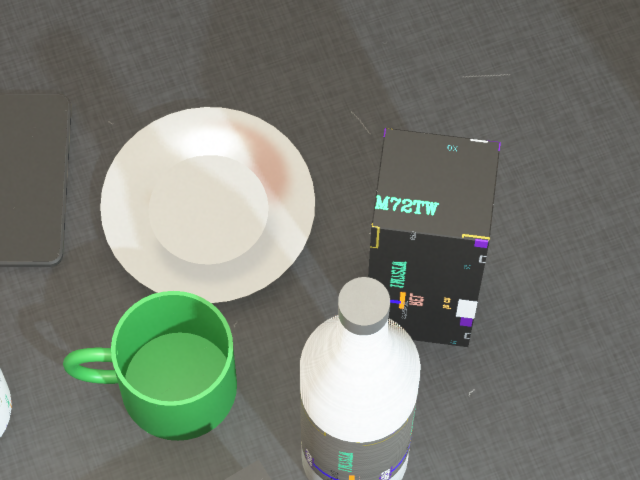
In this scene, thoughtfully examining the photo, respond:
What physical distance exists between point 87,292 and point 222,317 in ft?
0.458

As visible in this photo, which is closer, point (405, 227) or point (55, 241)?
point (405, 227)

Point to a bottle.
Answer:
[358,390]

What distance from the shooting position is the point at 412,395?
129.0cm

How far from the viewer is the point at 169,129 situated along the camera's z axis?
1554 mm

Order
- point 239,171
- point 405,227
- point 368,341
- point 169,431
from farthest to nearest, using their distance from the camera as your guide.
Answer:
point 239,171
point 169,431
point 405,227
point 368,341

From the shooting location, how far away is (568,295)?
1.517 meters

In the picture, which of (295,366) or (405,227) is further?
(295,366)

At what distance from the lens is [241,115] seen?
5.108 feet

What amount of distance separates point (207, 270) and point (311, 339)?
9.33 inches

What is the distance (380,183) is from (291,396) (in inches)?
8.71

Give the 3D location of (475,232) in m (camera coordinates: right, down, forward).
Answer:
(0.100, -0.005, 1.320)

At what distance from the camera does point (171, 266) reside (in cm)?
151.5

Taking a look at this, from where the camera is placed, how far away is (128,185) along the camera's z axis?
153.8 centimetres

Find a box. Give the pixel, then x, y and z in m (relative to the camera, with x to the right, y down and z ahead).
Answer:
[433, 230], at (0.073, -0.006, 1.321)

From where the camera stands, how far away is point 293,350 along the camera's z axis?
1.499m

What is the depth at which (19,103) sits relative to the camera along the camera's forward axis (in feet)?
5.143

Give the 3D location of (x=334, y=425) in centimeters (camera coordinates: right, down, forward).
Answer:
(0.9, 11.7, 129.5)

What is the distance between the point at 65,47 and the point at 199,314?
0.270 m
